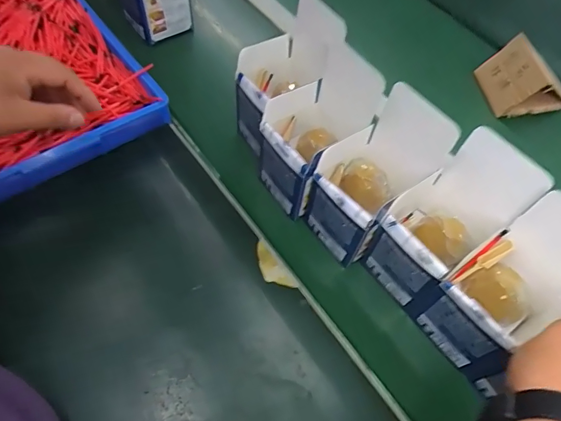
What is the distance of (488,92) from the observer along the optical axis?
0.65 metres

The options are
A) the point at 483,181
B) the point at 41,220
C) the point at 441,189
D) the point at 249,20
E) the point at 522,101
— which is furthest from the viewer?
the point at 249,20

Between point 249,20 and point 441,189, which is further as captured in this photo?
point 249,20

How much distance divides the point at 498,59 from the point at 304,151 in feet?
1.29

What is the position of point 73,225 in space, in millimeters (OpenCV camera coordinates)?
(-253, 18, 504)

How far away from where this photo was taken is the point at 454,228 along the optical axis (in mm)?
407

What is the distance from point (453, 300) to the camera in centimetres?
37.3

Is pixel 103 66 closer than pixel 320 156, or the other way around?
pixel 320 156

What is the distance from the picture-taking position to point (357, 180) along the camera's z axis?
440mm

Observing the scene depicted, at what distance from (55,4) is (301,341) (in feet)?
1.80

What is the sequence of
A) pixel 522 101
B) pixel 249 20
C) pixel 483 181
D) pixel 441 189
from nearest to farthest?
pixel 483 181, pixel 441 189, pixel 522 101, pixel 249 20

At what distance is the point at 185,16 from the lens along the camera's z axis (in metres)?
0.65

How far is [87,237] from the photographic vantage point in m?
0.51

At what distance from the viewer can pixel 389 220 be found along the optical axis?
40.3cm

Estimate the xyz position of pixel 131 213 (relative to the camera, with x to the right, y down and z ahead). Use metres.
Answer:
(-0.190, 0.003, 0.525)

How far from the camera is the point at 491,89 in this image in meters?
0.64

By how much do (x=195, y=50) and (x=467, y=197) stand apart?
1.537 feet

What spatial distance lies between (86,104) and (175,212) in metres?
0.17

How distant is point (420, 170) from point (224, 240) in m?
0.24

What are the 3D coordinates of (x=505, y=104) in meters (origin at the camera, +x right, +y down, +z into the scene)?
(0.346, -0.162, 0.620)

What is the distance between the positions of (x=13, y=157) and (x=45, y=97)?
155 millimetres

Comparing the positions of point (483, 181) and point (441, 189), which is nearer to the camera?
point (483, 181)

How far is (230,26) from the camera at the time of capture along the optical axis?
0.78m
